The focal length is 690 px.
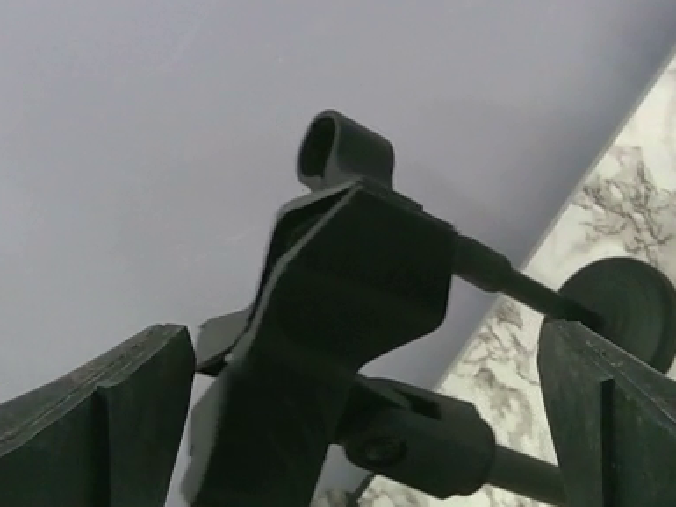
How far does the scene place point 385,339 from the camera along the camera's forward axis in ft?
0.47

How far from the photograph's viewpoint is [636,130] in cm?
51.7

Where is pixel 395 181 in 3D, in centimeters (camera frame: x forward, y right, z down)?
(55.6, 4.8, -5.8)

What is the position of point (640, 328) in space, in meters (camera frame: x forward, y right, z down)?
(0.421, 0.191, 0.048)

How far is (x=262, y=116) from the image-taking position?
1.679ft

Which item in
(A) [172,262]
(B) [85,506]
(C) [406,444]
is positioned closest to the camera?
(B) [85,506]

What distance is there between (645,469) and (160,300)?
50.2 centimetres

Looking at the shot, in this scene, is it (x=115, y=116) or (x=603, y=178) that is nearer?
(x=115, y=116)

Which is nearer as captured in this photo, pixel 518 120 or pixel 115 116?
pixel 115 116

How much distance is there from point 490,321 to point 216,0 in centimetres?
32.8

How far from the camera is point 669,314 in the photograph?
414 mm

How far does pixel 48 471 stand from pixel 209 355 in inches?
3.22

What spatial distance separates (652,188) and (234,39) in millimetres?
315

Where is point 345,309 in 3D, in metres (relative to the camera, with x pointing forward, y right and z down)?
(0.140, 0.002, 0.011)

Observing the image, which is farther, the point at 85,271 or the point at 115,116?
the point at 85,271

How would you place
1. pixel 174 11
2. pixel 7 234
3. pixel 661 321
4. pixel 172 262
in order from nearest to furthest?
pixel 661 321
pixel 174 11
pixel 7 234
pixel 172 262

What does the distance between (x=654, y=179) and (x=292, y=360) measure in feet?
1.38

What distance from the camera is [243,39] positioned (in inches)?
19.15

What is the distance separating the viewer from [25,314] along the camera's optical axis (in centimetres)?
53.3

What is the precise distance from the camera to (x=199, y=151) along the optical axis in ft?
1.68

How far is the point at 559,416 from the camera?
0.13 metres

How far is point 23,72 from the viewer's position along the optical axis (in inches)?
18.25

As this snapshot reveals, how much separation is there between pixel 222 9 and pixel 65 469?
43.1cm
